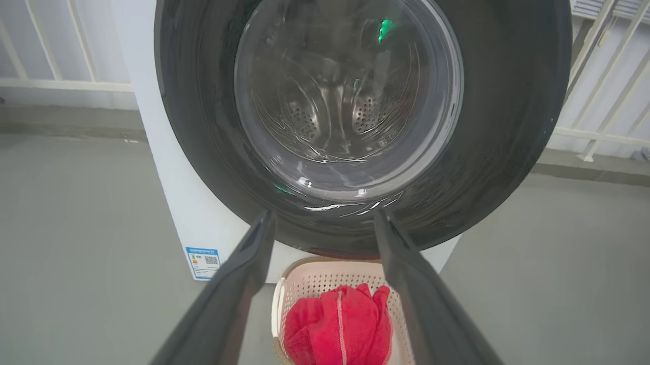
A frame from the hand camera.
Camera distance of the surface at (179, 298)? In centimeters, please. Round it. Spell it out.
fifty-six centimetres

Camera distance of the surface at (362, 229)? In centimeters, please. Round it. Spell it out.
forty-three centimetres

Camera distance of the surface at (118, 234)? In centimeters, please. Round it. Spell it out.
sixty-nine centimetres

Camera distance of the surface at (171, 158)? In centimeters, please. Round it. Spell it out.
forty-one centimetres

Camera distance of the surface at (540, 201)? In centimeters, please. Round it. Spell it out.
one hundred three centimetres

